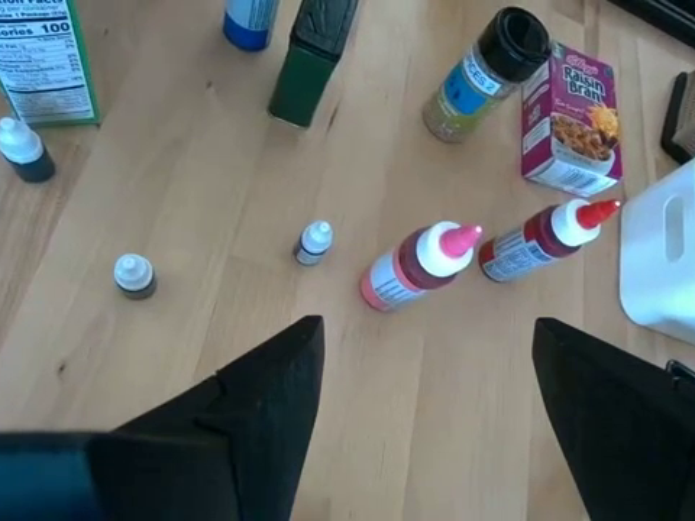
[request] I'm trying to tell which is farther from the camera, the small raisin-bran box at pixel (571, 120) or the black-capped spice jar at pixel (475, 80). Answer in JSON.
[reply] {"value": "small raisin-bran box"}
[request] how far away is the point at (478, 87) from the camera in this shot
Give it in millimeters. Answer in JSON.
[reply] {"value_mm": 320}
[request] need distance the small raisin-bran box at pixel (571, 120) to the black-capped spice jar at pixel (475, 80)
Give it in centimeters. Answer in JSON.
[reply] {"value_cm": 11.4}
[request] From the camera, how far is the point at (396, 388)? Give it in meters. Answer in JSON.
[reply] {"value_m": 0.313}
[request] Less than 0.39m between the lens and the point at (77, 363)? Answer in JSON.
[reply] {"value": true}
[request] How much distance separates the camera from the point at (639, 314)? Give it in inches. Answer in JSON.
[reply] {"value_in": 14.9}
